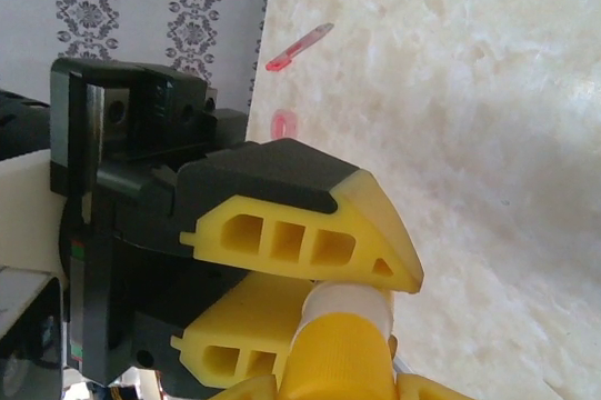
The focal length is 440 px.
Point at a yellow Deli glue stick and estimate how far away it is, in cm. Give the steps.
Pixel: (337, 399)
Edges: (281, 385), (394, 385)
Apparent size = 394 - 281 = 113 px
True size ≈ 2.1 cm
Depth = focal length · true size / apparent size = 440 · 2.1 / 113 = 8.2 cm
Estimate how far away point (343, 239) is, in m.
0.121
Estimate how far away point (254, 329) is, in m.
0.126
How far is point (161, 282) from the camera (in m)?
0.139
